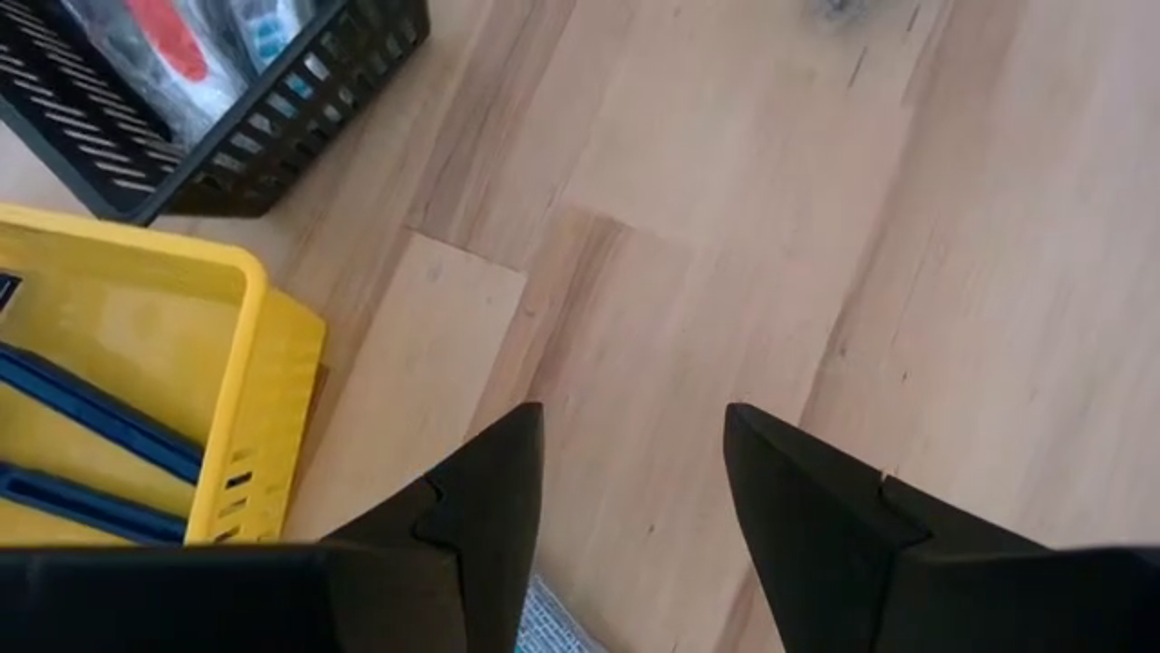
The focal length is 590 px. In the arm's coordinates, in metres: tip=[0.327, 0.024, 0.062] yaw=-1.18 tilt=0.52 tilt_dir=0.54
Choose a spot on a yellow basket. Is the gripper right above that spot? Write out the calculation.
Yellow basket: pixel (151, 309)
Spot straight below the gripper: (639, 433)
Error right in the image ≈ -0.160 m
Error up in the image ≈ 0.040 m
Image right, in the arm's axes = (cos(yaw), sin(yaw)) = (cos(-1.18), sin(-1.18)) = (0.381, -0.925)
Image up, in the arm's axes = (-sin(yaw), cos(yaw)) = (0.925, 0.381)
Move = error right × image right + error up × image up = -0.160 × (0.381, -0.925) + 0.040 × (0.925, 0.381) = (-0.024, 0.163) m
Goal = tip + move = (0.327, 0.024) + (-0.024, 0.163) = (0.303, 0.187) m
Length of the move = √((-0.024)² + 0.163²) = 0.165 m
Lined up (within 0.02 m)? 0.165 ≥ 0.02, so no
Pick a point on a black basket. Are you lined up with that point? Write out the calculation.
Black basket: pixel (95, 133)
Spot straight below the gripper: (639, 433)
Error right in the image ≈ -0.151 m
Error up in the image ≈ 0.083 m
Image right, in the arm's axes = (cos(yaw), sin(yaw)) = (cos(-1.18), sin(-1.18)) = (0.381, -0.925)
Image up, in the arm's axes = (-sin(yaw), cos(yaw)) = (0.925, 0.381)
Move = error right × image right + error up × image up = -0.151 × (0.381, -0.925) + 0.083 × (0.925, 0.381) = (0.019, 0.171) m
Goal = tip + move = (0.327, 0.024) + (0.019, 0.171) = (0.346, 0.195) m
Length of the move = √(0.019² + 0.171²) = 0.172 m
Lined up (within 0.02 m)? 0.172 ≥ 0.02, so no
